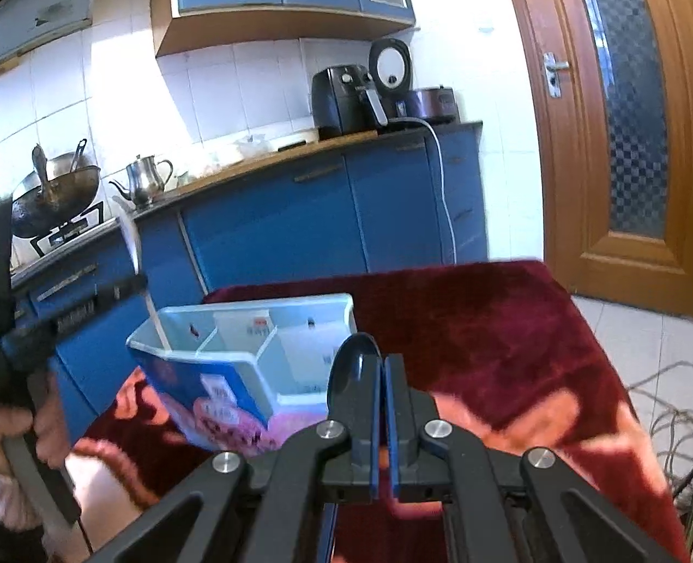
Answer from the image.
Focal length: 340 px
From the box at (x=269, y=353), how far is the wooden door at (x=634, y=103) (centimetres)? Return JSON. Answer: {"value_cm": 135.5}
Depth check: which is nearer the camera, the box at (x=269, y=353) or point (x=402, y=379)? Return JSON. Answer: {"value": "point (x=402, y=379)"}
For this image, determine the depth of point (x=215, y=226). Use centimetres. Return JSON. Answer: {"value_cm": 68.6}
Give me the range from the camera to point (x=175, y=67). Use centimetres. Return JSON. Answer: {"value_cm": 91.3}
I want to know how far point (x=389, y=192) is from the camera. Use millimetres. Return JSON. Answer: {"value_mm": 1013}
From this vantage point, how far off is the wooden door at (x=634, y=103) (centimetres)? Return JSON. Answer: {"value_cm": 71.9}
